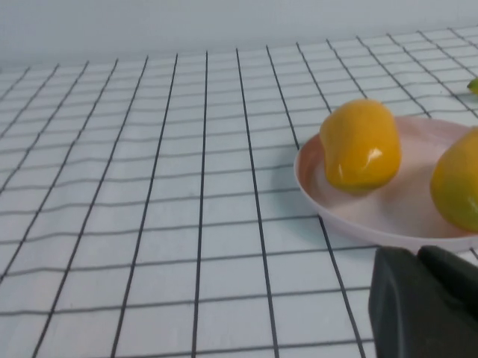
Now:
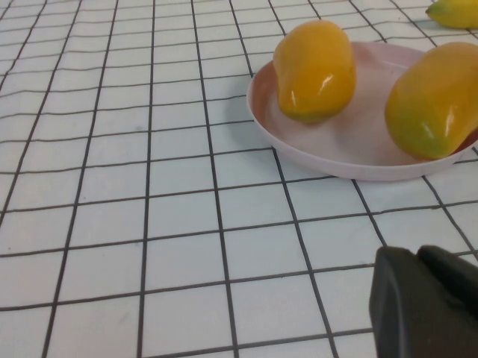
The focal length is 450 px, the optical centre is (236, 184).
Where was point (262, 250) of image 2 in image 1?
[310, 317]
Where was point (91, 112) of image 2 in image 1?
[148, 179]
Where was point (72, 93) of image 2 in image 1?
[131, 161]
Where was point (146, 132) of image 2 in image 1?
[198, 198]
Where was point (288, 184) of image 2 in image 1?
[335, 252]
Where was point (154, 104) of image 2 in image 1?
[205, 173]
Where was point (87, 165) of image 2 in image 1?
[143, 229]
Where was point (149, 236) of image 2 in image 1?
[200, 296]
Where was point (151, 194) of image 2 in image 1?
[202, 257]
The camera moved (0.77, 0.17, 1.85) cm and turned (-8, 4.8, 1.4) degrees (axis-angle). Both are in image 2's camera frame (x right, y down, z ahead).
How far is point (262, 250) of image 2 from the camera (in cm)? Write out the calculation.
In image 1: (310, 317)
Lens distortion: small
Corrected for the turn = (310, 317) rotated by (8, -4.8, -1.4) degrees = (272, 249)
Parallax in x = 272 − 262 = 10 px
Pixels from centre = 272 − 236 = 36 px
Depth = (focal length × move right − pixels from centre × move ahead) ÷ parallax = (450 × 0.77 − 36 × 1.85) ÷ 10 = (346.5 − 66.6) ÷ 10 = 279.9 ÷ 10 = 28.0 cm
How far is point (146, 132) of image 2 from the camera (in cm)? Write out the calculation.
In image 1: (198, 198)
Lens distortion: small
Corrected for the turn = (198, 198) rotated by (8, -4.8, -1.4) degrees = (159, 136)
Parallax in x = 159 − 146 = 13 px
Pixels from centre = 159 − 236 = -77 px
Depth = (focal length × move right − pixels from centre × move ahead) ÷ parallax = (450 × 0.77 − (-77) × 1.85) ÷ 13 = (346.5 − (-142.45)) ÷ 13 = 488.95 ÷ 13 = 37.6 cm
